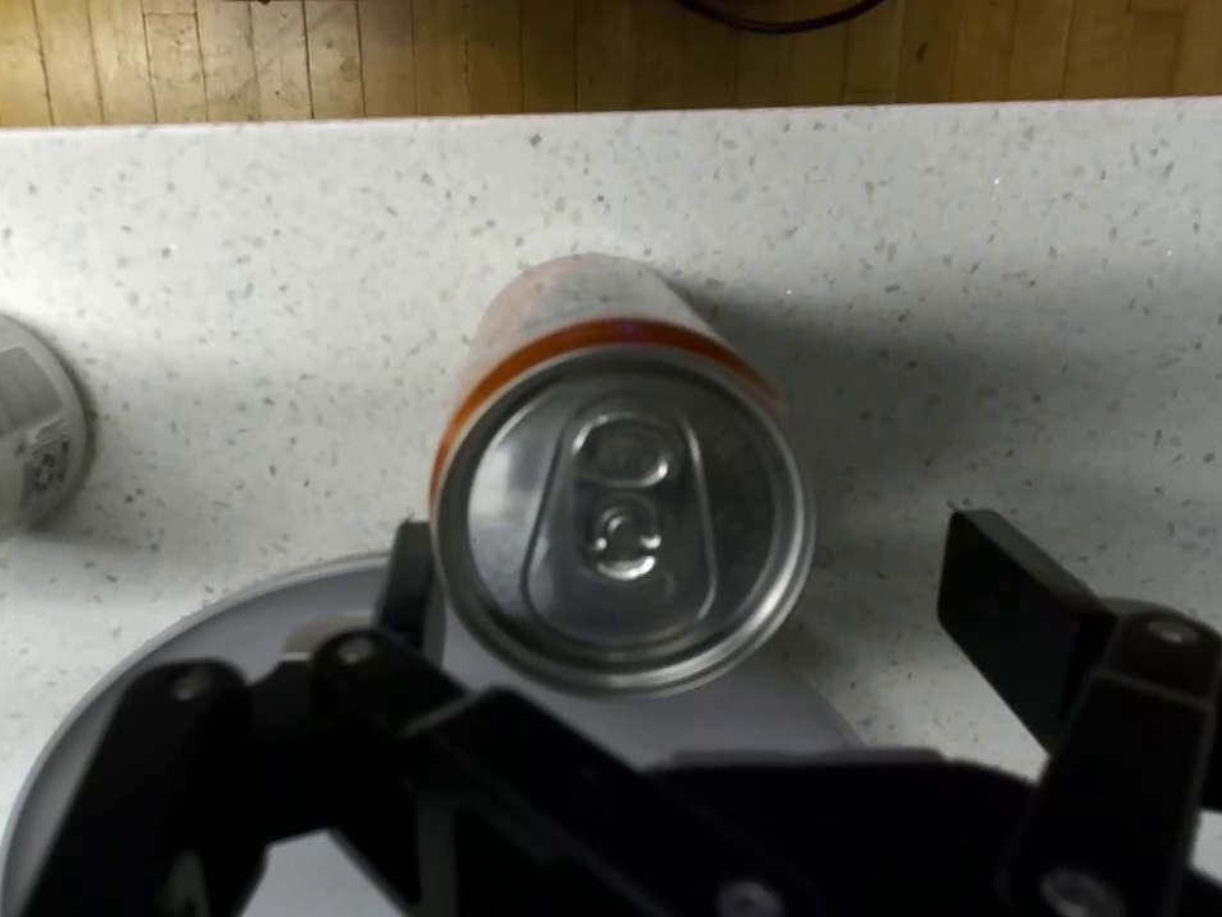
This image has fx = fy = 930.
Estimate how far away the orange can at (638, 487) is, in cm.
13.3
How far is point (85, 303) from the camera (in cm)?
23.0
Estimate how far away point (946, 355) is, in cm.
23.1
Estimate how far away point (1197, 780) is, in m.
0.086
